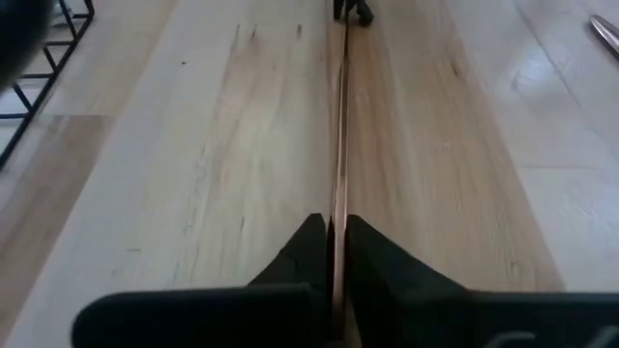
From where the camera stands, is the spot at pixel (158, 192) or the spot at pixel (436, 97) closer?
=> The spot at pixel (158, 192).
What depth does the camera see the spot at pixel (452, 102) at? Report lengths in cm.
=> 15.5 centimetres.
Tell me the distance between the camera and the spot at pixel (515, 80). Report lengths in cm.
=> 16.5 centimetres.
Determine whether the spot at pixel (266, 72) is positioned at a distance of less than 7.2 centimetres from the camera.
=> No.
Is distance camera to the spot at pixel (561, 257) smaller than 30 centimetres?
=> Yes.
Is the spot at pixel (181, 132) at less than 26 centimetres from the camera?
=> Yes.
